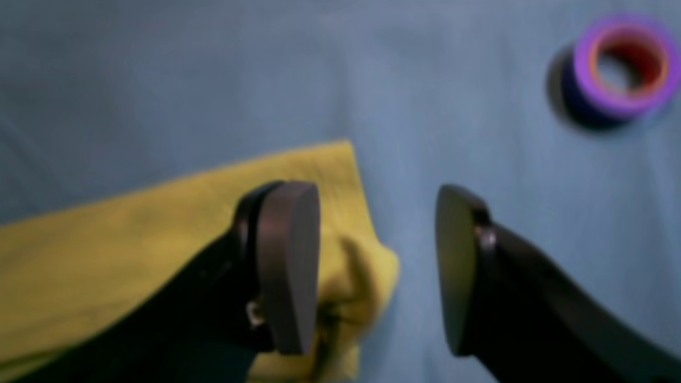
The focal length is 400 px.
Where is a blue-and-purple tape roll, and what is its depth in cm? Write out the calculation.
Position in the image: (625, 36)
Edges: (563, 87), (678, 48)
Size in pixels = sqrt((678 - 563)**2 + (87 - 48)**2) = 121 px
Actual size ~ 5.5 cm
Distance from the camera = focal length * actual size / size in pixels = 400 * 5.5 / 121 = 18.2 cm
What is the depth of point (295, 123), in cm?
19.7
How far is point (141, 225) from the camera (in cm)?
18.8
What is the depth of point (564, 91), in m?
0.20
